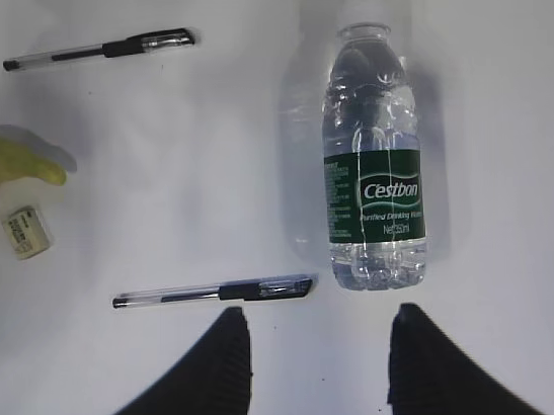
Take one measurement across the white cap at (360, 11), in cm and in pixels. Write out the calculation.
True size ~ 2.9 cm
Edge pixels: (338, 14), (386, 9)
Apparent size = sqrt((386 - 338)**2 + (14 - 9)**2) = 48 px
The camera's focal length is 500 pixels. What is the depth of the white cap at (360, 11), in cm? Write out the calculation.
Distance = focal length * true size / apparent size = 500 * 2.9 / 48 = 30.2 cm
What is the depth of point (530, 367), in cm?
33.1
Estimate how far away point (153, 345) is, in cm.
37.7
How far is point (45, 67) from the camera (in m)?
0.378
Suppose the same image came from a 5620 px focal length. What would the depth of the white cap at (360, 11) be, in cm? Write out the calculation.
Distance = focal length * true size / apparent size = 5620 * 2.9 / 48 = 339.5 cm
